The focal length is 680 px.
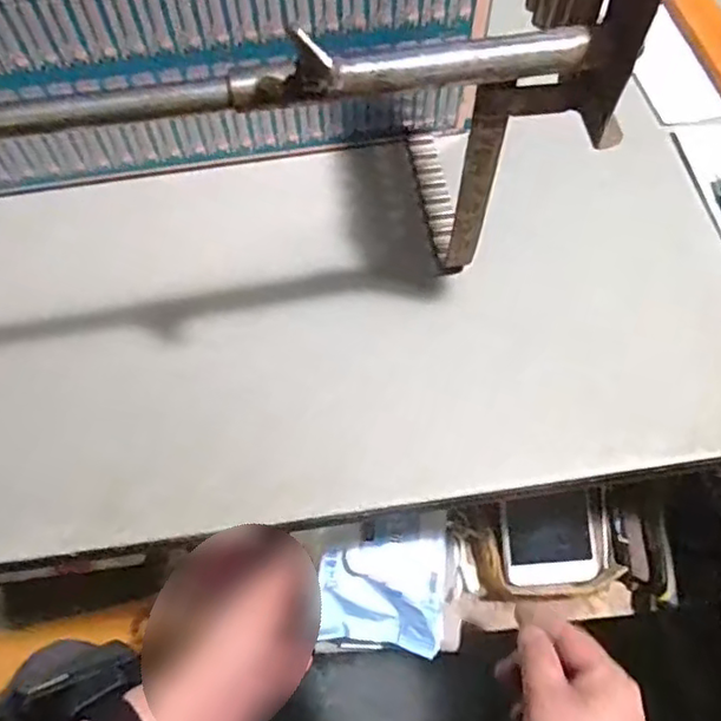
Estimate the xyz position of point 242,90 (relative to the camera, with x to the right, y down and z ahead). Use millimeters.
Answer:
(-41, -94, 236)

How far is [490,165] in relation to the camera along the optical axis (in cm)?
32.1

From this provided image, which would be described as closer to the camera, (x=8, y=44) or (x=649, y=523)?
(x=8, y=44)

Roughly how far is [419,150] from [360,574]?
0.998 ft

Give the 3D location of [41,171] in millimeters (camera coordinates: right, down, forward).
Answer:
(-205, -122, 444)

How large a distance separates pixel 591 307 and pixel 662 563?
0.250m

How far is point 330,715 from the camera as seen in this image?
1.065 metres

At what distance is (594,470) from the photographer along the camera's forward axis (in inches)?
14.30

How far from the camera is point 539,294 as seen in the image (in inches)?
17.03

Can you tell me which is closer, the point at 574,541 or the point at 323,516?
the point at 323,516

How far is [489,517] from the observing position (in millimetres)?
572

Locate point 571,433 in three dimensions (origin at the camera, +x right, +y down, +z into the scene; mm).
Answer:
(119, 41, 381)

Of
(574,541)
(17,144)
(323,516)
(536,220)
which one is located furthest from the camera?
(574,541)

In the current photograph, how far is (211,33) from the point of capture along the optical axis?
376 mm

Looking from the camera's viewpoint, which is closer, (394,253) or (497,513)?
(394,253)

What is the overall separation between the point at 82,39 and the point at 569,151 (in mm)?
323

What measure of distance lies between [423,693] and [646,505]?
2.071 feet

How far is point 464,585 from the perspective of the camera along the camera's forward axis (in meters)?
0.568

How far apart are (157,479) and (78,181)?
216 mm

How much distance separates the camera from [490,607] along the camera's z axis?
1.841 feet

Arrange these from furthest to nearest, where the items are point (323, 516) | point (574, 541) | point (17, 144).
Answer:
1. point (574, 541)
2. point (17, 144)
3. point (323, 516)

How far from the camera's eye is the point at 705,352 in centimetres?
39.4

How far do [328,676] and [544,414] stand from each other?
2.759 ft
